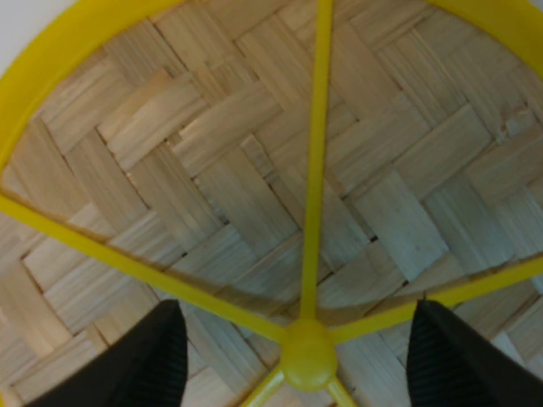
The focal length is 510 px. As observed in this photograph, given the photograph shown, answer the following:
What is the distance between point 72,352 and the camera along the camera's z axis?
0.493ft

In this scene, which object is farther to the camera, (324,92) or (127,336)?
(324,92)

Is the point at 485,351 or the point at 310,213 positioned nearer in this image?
the point at 485,351

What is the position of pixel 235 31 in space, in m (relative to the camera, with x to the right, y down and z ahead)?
(-0.010, -0.048, 0.145)

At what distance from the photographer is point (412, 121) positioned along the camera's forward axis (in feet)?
0.465

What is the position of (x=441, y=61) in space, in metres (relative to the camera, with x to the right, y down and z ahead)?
(0.048, -0.040, 0.144)

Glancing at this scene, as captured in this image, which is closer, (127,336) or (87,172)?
(127,336)

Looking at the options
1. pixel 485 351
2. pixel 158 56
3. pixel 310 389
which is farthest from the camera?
pixel 158 56

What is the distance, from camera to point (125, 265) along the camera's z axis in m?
0.143

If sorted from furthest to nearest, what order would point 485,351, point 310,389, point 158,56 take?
point 158,56 → point 310,389 → point 485,351

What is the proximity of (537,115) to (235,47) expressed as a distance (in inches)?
3.49

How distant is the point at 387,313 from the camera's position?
0.138 m

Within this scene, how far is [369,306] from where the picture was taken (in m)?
0.139

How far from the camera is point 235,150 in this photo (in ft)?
0.464

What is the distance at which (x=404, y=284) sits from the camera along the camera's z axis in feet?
0.459

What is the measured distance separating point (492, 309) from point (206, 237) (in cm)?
8.4

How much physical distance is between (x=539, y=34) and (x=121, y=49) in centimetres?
12.1

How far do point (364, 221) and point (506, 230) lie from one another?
0.042 metres

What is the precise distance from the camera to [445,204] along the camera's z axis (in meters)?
0.142

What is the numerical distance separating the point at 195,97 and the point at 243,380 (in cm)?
8.0

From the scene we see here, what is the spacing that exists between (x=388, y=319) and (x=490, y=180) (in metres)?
0.049

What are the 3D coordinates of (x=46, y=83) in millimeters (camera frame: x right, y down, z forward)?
(-65, -35, 150)

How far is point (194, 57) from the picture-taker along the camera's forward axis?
14.5 cm
